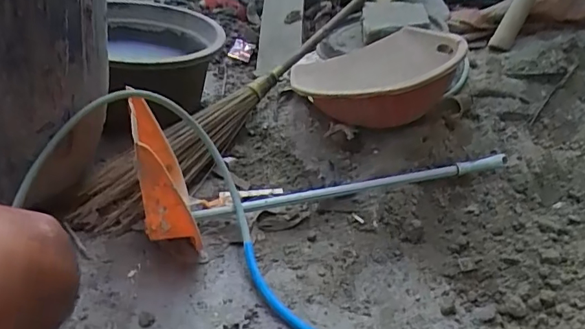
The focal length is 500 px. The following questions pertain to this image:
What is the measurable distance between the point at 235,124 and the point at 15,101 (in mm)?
586

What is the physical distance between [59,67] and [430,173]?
0.839 metres

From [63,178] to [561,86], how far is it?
1363mm

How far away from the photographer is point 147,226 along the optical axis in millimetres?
915

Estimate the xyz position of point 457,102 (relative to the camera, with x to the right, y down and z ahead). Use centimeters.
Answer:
(45.2, -16.9, 135.5)

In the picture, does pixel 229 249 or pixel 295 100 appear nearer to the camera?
pixel 229 249

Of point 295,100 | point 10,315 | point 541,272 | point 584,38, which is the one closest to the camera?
point 10,315

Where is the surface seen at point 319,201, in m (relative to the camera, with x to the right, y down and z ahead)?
(0.061, 0.084, 1.126)

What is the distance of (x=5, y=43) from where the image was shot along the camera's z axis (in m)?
0.771

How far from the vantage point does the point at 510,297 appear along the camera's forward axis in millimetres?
968

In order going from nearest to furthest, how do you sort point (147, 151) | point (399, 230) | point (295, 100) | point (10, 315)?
point (10, 315), point (147, 151), point (399, 230), point (295, 100)

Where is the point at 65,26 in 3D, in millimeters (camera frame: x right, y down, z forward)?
(-397, -240, 865)

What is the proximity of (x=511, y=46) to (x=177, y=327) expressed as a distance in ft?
4.589

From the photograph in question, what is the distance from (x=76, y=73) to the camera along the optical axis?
97.6 centimetres

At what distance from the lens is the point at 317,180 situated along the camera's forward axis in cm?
121.7

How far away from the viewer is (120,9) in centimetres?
191.5

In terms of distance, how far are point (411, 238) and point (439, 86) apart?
1.202ft

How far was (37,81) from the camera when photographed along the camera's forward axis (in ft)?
2.760

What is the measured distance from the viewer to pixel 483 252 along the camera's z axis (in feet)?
3.522

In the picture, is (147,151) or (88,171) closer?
(147,151)

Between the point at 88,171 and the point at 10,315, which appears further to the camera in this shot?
the point at 88,171

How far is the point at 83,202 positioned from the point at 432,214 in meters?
0.801

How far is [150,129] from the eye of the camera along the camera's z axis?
1094mm
